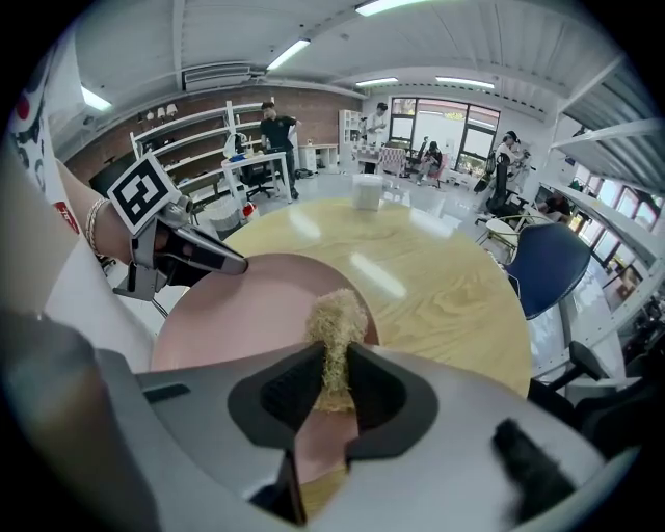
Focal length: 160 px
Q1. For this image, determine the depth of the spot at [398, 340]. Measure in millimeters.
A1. 158

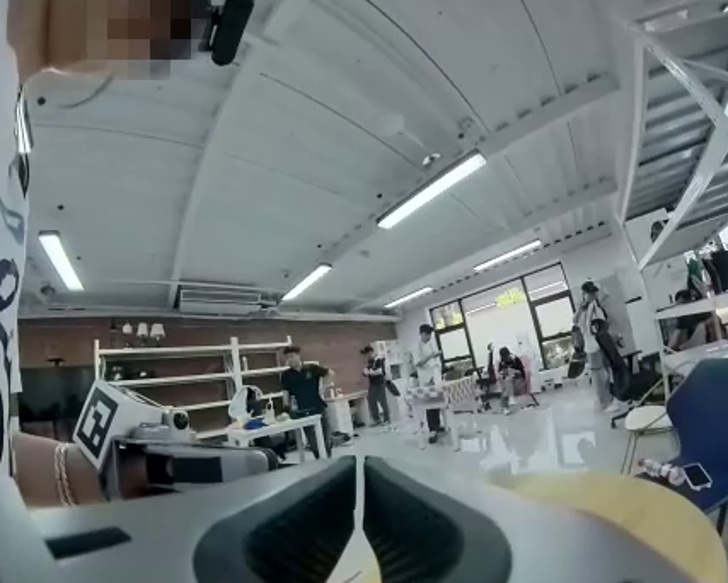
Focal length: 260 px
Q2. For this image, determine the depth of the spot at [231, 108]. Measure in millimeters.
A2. 1362

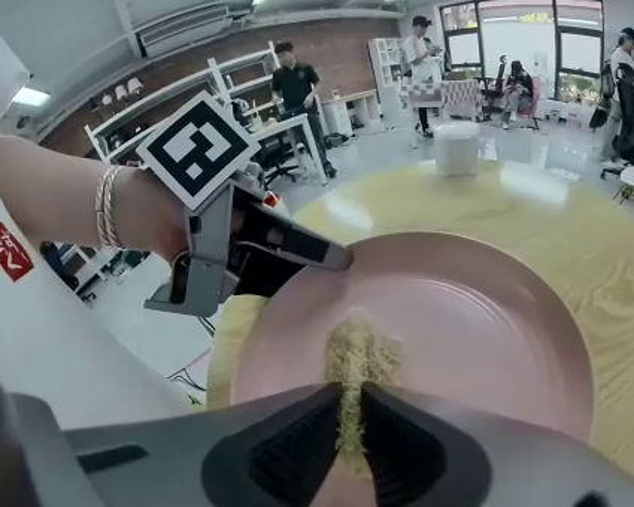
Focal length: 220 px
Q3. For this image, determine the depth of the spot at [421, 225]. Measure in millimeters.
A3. 260

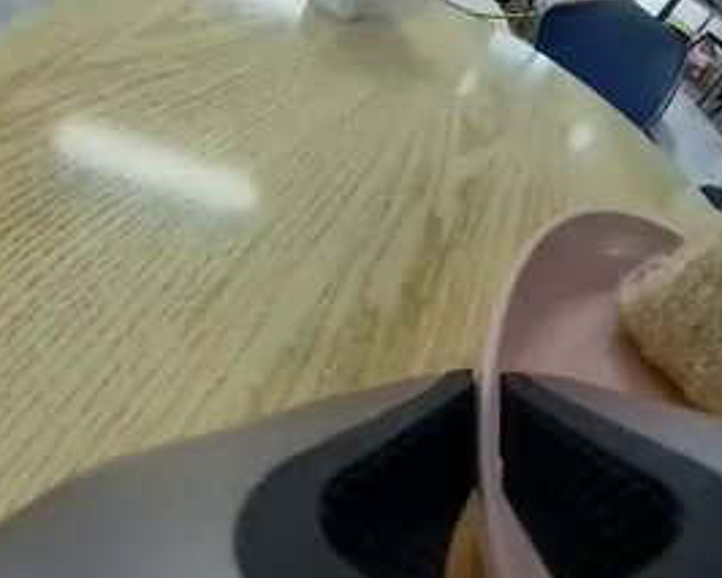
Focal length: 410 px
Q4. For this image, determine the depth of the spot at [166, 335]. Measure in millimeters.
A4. 122

